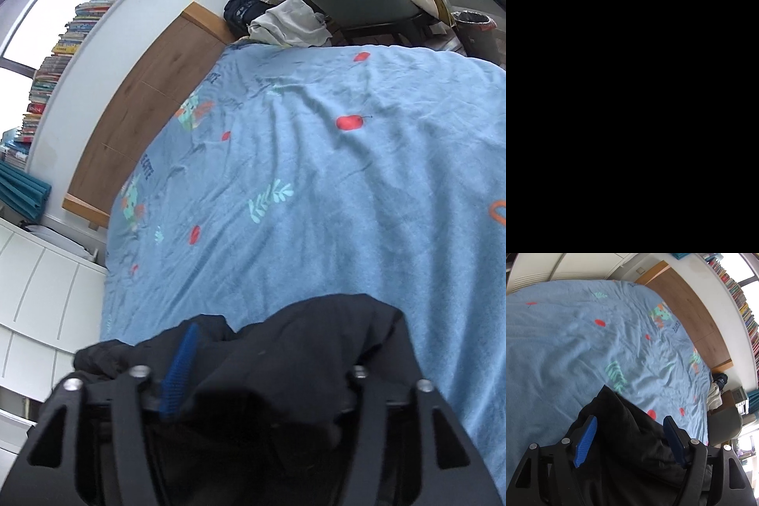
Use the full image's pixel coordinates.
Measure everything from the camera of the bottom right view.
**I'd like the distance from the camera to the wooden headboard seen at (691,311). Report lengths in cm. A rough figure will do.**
About 107 centimetres from the camera.

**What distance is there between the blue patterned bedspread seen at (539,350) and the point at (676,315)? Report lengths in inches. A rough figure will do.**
Close to 54 inches.

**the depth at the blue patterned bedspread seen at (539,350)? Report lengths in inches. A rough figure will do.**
The camera is 8 inches from the blue patterned bedspread seen at (539,350).

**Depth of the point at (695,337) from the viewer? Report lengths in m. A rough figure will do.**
That's 1.23 metres.

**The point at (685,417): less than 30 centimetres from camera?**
no

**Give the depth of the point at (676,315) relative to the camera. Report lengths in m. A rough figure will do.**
Roughly 1.16 metres.

